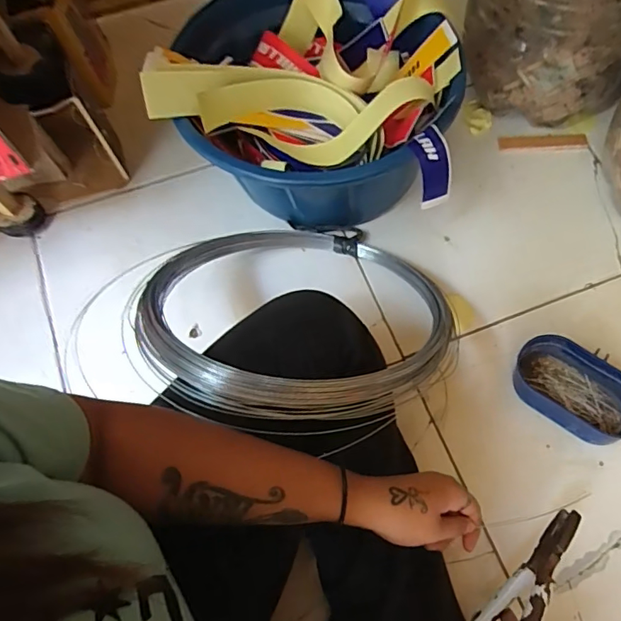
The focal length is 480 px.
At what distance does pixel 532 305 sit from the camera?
615mm

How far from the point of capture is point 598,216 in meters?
0.671

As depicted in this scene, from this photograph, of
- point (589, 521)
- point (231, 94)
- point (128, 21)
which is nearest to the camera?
point (589, 521)

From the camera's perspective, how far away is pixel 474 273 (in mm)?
655

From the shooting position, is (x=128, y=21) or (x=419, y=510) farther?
(x=128, y=21)

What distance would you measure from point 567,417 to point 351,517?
31.4 cm

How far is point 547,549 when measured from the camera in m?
0.363

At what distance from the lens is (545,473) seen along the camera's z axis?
494 millimetres

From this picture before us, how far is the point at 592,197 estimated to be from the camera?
691mm

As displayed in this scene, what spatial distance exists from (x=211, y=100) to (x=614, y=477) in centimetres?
64.4

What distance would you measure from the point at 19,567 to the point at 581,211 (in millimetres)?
743

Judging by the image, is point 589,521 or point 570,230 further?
point 570,230

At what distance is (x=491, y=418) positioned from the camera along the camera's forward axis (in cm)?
54.2

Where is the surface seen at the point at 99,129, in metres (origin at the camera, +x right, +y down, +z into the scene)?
(-0.255, -0.214, 0.740)

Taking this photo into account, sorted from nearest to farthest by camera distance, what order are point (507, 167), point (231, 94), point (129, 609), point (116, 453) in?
point (129, 609)
point (116, 453)
point (231, 94)
point (507, 167)

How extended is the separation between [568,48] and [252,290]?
0.515 m

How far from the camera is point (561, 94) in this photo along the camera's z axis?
68.8 cm

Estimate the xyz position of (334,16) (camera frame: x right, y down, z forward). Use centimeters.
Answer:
(4.7, -38.3, 76.0)

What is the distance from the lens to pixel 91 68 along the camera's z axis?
83.2 cm

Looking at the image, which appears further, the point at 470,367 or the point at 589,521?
the point at 470,367

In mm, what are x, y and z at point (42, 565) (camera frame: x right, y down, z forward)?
(-103, 103, 194)

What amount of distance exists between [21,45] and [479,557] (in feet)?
2.526

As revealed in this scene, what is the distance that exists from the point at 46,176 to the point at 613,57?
0.790 m
